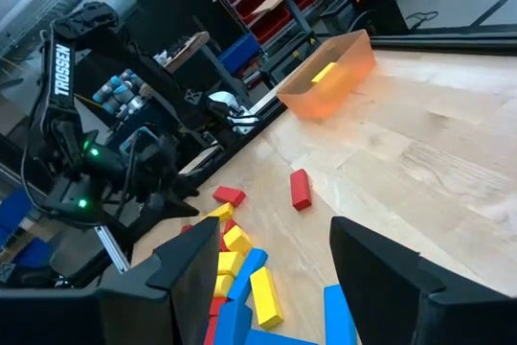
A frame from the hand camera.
(1) In image coordinates, is the long red block at [220, 300] located right or left of the orange tray at [314, 91]?
Solution: left
(2) which direction in depth does the orange tray at [314, 91] travel to get to the yellow block at [269, 312]: farther from the camera or closer to it?
Solution: closer
(3) Moving the yellow block at [269, 312] toward the orange tray at [314, 91]: up or down, as seen in the picture?
Solution: up
(4) Should the long red block at [220, 300] go down or up in the frame in order to reach the orange tray at [314, 91]?
Solution: up
